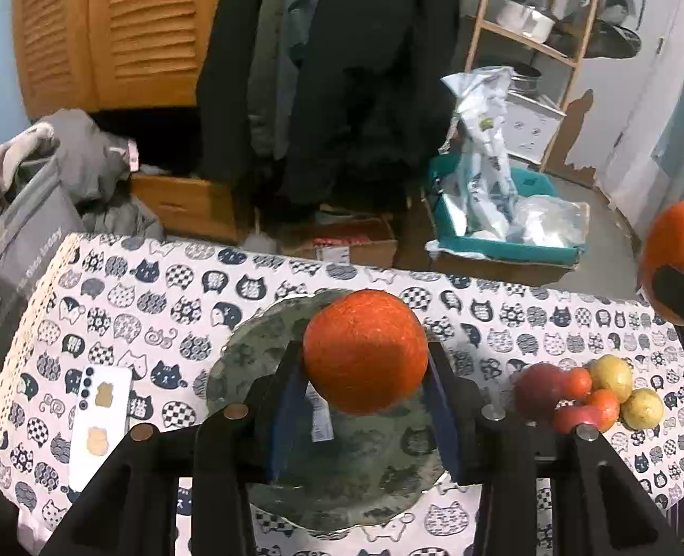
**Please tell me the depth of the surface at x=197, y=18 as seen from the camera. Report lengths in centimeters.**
43 centimeters.

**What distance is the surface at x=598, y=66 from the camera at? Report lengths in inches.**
40 inches.

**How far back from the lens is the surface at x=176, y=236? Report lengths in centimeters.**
89 centimeters.

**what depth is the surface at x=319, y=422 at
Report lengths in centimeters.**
32 centimeters.

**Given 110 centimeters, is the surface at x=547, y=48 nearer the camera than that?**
Yes.

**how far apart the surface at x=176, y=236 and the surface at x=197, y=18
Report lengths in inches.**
25 inches.

